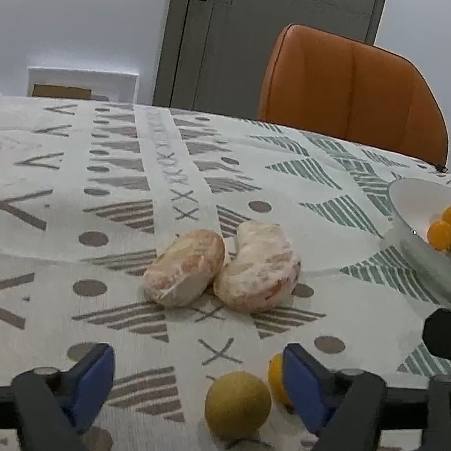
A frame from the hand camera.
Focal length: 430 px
true width of the pear at pixel 238,405 = 0.026 meters.
measured depth of the pear at pixel 238,405 = 0.154 meters.
